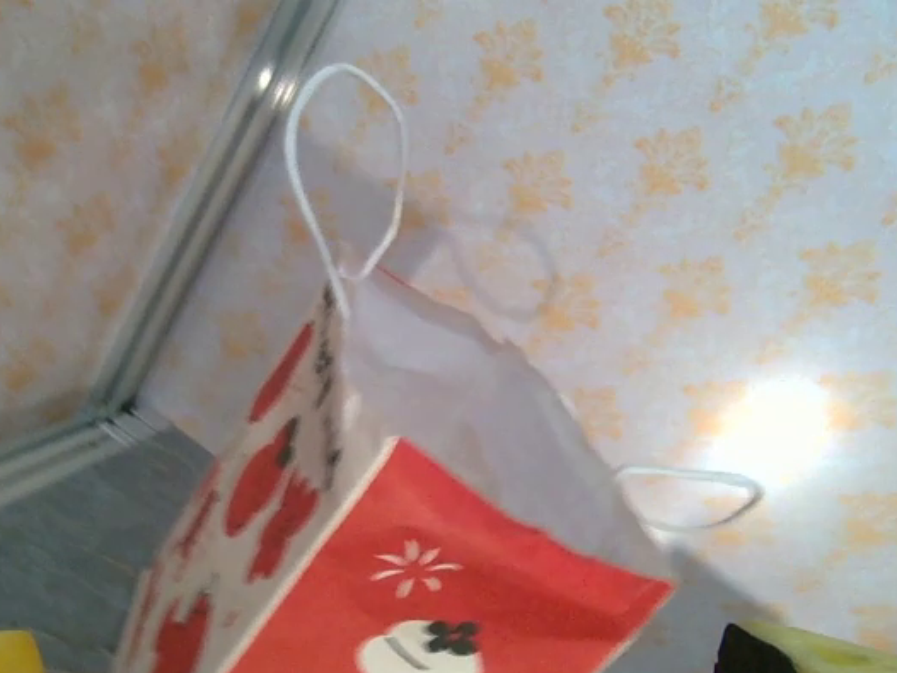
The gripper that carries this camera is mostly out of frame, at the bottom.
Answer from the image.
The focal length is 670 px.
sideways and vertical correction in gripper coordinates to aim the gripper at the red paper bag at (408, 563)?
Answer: right by 0.7 cm; down by 5.0 cm
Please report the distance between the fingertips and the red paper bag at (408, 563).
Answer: 9.7 cm
